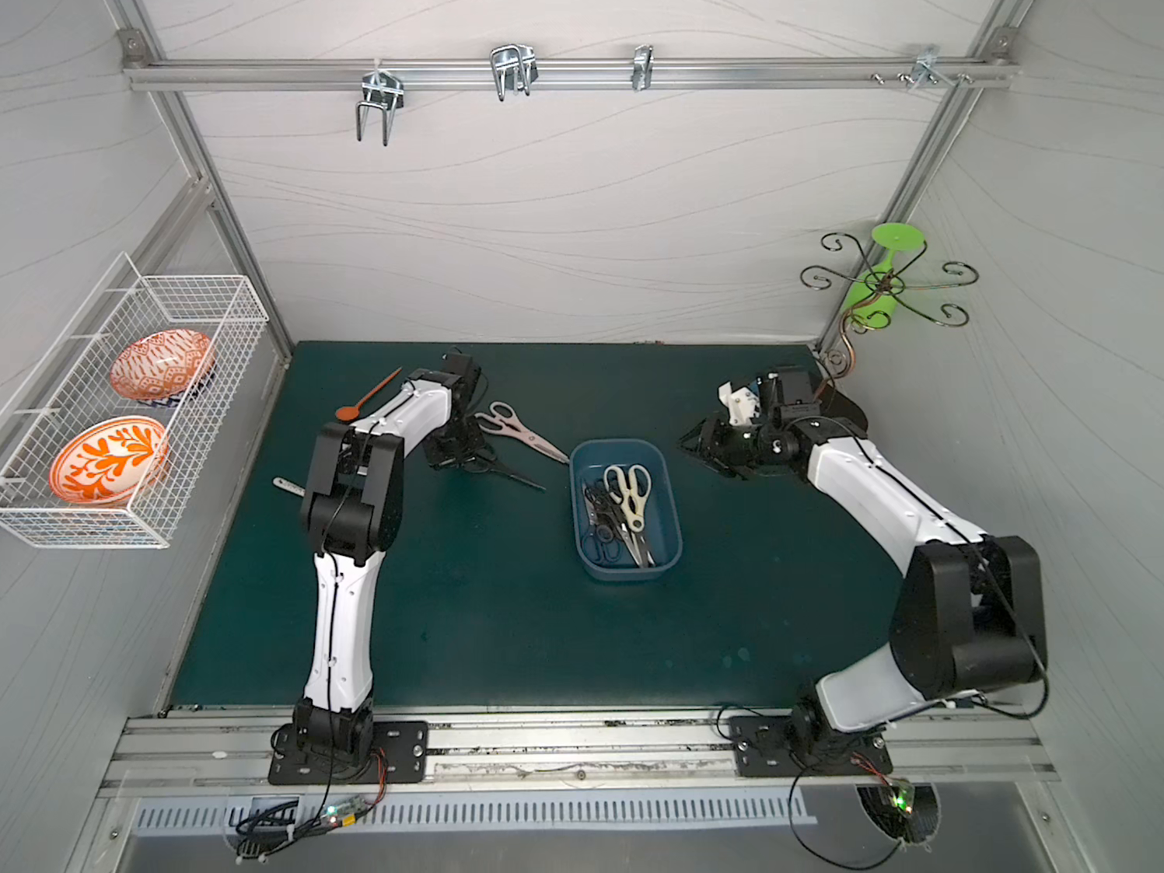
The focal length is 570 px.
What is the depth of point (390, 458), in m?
0.594
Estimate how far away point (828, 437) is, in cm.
63.5
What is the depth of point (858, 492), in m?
0.570
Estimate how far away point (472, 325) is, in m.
1.221
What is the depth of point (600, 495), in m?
0.998
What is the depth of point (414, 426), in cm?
69.1
